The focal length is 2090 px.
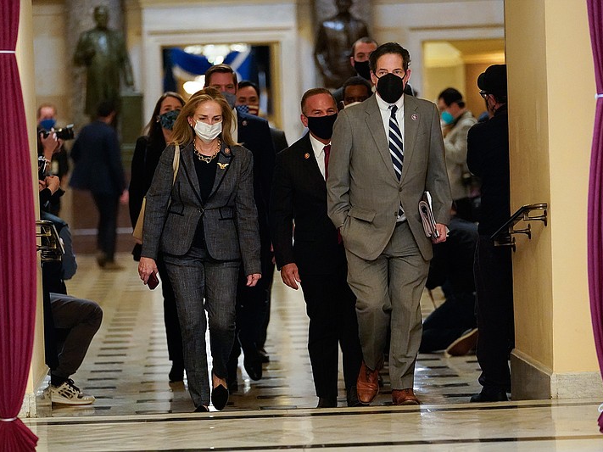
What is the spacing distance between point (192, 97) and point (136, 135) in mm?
19522

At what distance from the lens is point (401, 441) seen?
27.8ft

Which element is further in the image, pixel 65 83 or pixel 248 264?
pixel 65 83

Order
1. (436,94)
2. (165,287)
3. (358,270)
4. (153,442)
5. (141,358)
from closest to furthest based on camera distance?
1. (153,442)
2. (358,270)
3. (165,287)
4. (141,358)
5. (436,94)

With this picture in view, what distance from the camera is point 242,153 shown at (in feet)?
35.4

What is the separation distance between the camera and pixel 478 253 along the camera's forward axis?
11565 millimetres

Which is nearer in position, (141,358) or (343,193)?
(343,193)

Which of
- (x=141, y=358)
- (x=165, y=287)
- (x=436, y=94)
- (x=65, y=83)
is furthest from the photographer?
(x=436, y=94)

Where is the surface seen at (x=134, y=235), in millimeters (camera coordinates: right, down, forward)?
(-915, 51, 11427)

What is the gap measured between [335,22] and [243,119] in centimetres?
1734

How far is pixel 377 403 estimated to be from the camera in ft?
38.3

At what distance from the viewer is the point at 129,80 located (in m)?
30.4

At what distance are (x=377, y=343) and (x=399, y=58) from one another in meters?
1.50

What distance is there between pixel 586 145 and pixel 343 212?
4.11 ft

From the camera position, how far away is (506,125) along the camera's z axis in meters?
11.5

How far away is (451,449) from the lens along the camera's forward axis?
822 cm

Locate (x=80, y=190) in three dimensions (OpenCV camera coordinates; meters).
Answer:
(-2.95, -0.48, 27.84)

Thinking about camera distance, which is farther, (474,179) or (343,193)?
(474,179)

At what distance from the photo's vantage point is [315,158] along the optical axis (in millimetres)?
10946

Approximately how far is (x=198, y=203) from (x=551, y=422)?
8.23 ft

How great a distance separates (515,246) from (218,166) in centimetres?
164

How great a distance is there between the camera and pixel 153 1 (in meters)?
30.4

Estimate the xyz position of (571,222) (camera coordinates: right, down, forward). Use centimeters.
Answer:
(126, -2, 978)
